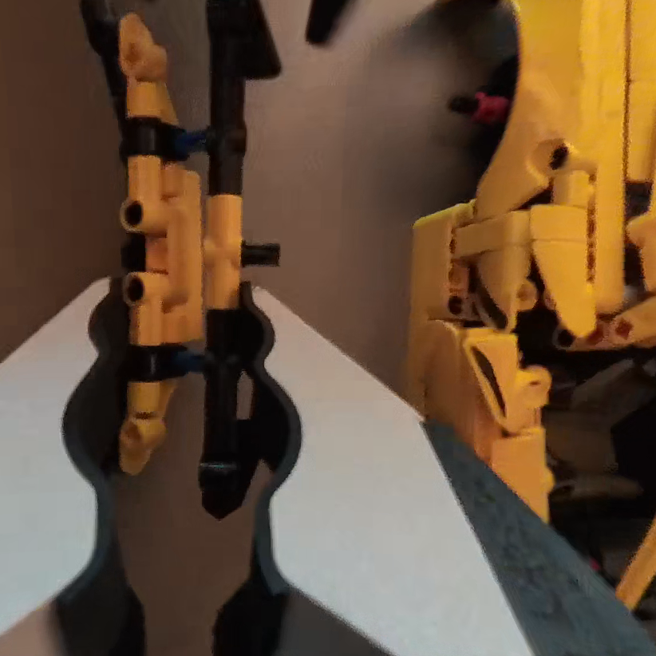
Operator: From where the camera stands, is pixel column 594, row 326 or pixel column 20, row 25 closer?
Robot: Pixel column 20, row 25
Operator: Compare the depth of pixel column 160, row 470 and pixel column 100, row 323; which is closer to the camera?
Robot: Pixel column 100, row 323
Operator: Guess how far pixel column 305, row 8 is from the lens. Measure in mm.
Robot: 190 millimeters
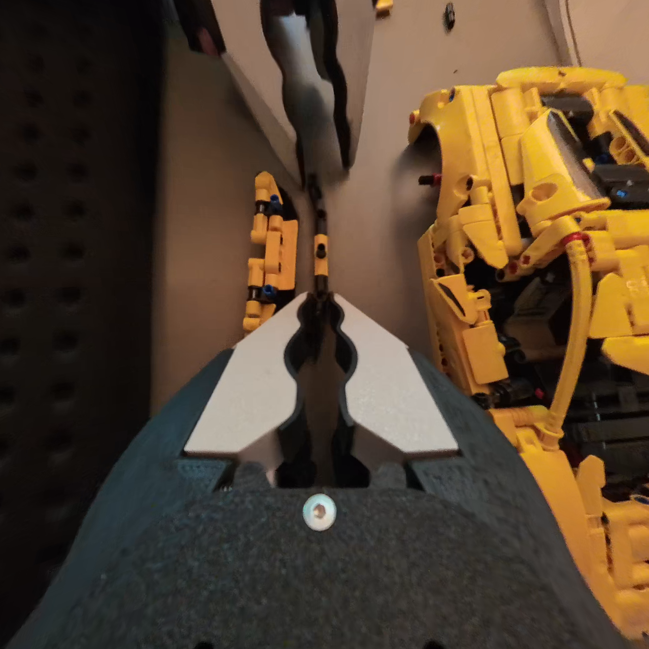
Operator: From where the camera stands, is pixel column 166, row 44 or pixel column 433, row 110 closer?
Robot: Pixel column 433, row 110
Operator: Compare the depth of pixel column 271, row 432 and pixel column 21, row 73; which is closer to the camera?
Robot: Pixel column 271, row 432
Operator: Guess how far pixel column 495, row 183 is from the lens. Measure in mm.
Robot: 122 millimeters
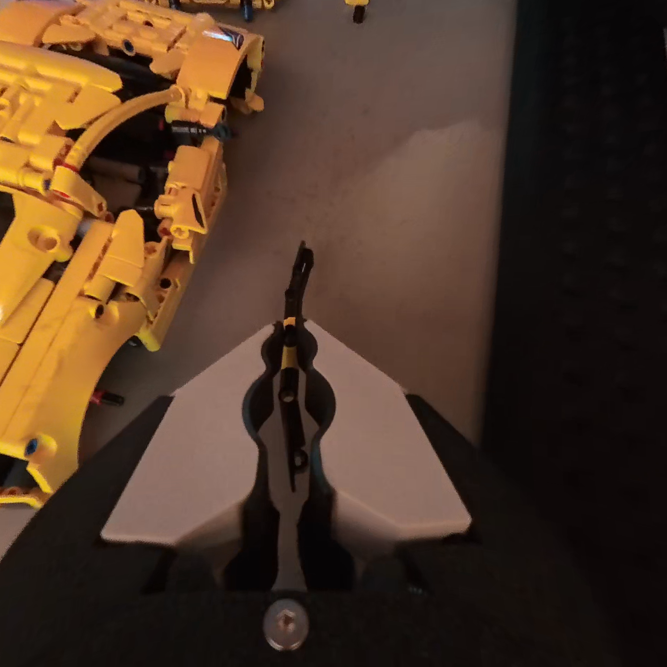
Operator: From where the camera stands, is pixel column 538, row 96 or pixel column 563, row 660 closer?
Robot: Pixel column 563, row 660
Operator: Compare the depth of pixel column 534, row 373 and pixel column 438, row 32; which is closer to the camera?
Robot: Pixel column 534, row 373
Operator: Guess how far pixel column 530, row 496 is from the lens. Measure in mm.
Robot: 151 millimeters
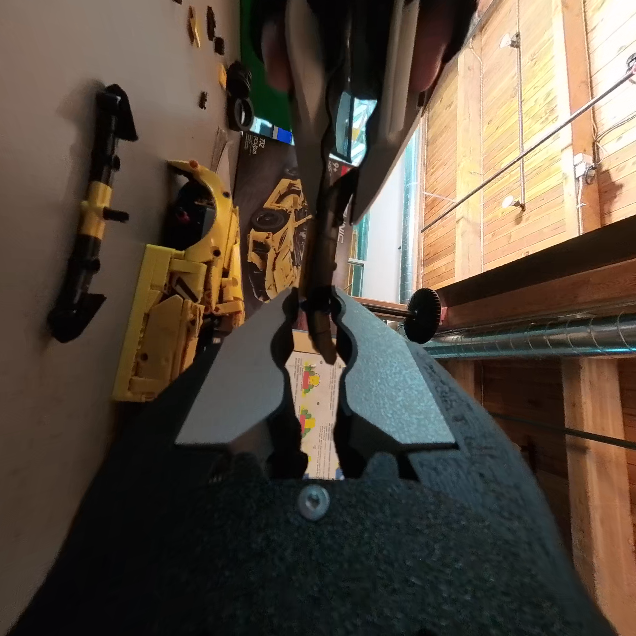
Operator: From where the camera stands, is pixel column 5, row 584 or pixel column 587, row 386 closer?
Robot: Pixel column 5, row 584
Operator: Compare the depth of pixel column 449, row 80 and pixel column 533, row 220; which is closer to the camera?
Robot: Pixel column 533, row 220
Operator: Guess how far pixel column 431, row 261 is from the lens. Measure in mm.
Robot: 4501 millimeters
